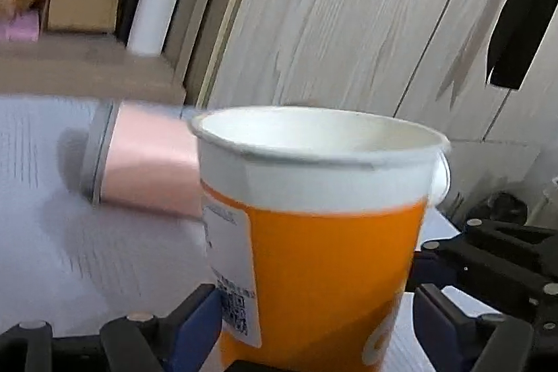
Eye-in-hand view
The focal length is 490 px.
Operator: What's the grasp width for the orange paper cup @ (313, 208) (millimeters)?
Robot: around 61 millimeters
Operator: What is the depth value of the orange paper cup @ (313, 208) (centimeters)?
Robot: around 12 centimeters
